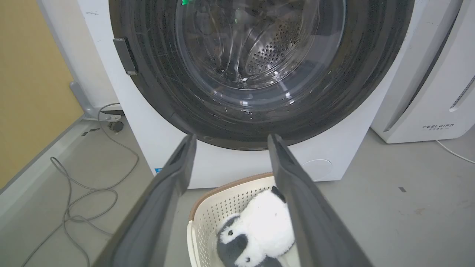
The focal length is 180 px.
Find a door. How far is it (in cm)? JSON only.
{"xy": [156, 92], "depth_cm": 35.1}
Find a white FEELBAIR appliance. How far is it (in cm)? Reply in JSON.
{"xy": [426, 92], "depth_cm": 58.3}
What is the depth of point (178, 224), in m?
0.54
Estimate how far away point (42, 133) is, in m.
0.71
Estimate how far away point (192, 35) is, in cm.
34.6
